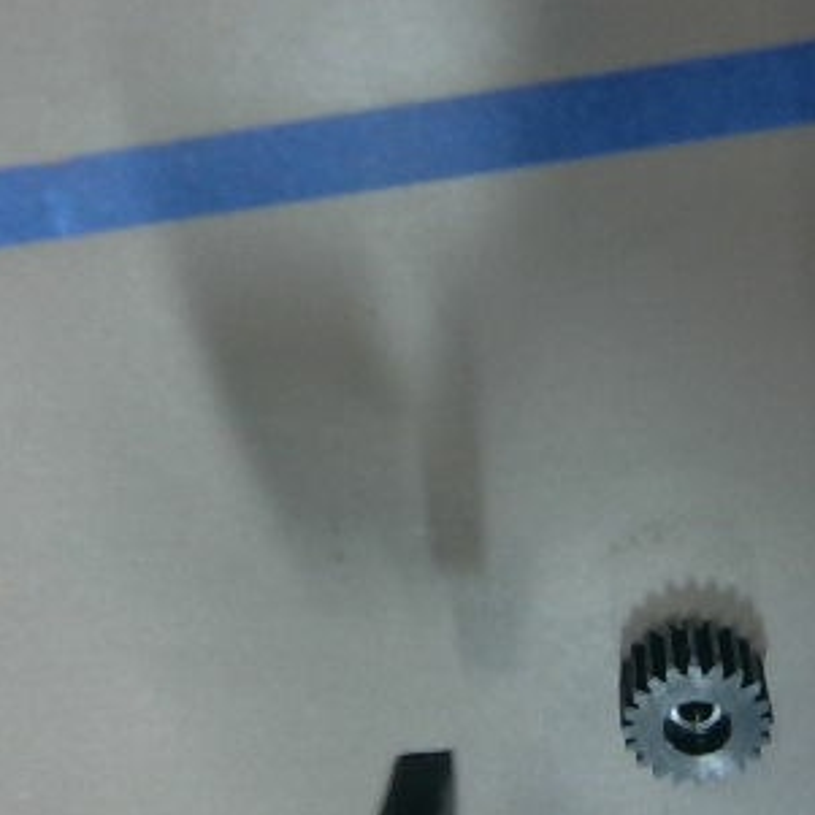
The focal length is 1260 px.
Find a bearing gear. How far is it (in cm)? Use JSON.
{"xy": [697, 694], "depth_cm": 17.7}
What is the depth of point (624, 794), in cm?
19.4
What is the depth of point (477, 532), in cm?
17.7
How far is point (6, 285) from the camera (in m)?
0.163
